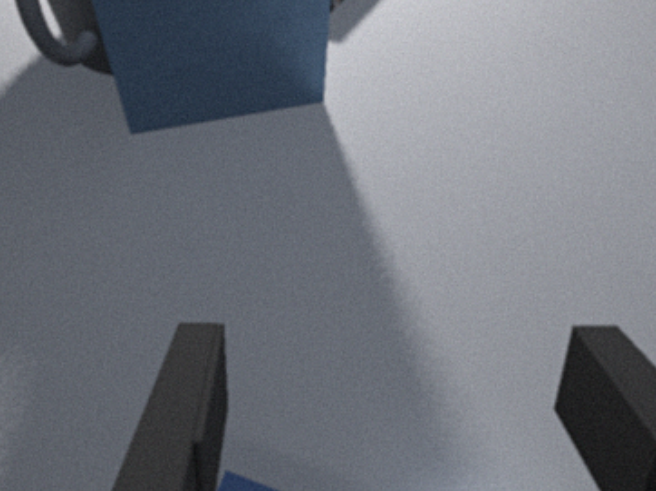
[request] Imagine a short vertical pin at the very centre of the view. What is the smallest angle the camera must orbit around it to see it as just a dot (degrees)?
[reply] 35
